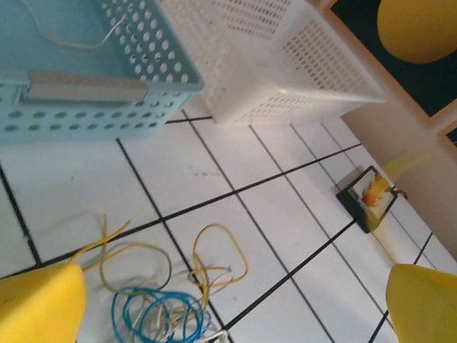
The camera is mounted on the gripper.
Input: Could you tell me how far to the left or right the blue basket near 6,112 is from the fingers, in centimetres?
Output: 15 centimetres to the left
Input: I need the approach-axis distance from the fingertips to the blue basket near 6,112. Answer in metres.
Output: 0.14 metres
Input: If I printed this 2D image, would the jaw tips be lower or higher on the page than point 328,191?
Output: lower
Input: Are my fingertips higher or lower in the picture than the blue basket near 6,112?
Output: lower
